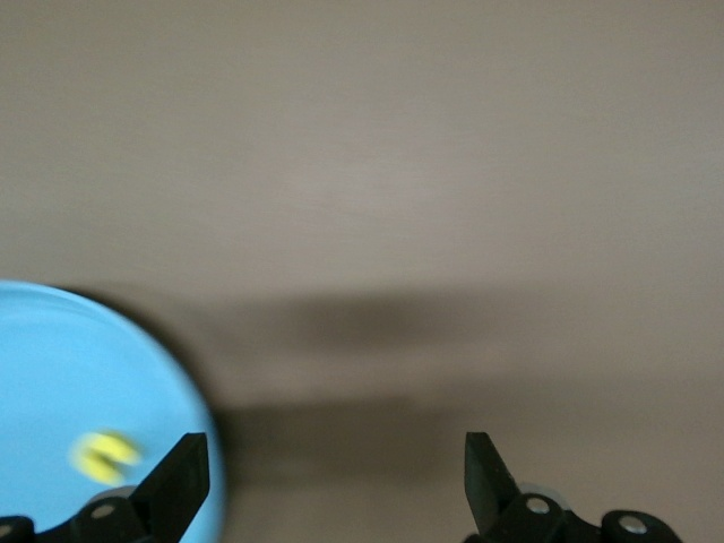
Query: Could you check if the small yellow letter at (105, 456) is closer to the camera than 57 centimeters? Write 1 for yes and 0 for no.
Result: 1
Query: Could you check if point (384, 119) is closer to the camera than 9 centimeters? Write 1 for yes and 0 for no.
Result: 0
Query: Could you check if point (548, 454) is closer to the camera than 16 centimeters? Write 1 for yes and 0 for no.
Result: 0
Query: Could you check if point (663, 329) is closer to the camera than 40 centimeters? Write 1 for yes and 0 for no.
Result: 1
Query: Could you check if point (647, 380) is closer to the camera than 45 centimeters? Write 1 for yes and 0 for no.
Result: 1
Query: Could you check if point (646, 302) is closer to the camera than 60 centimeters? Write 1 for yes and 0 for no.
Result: 1
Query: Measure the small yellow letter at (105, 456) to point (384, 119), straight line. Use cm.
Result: Looks like 23.1 centimeters.
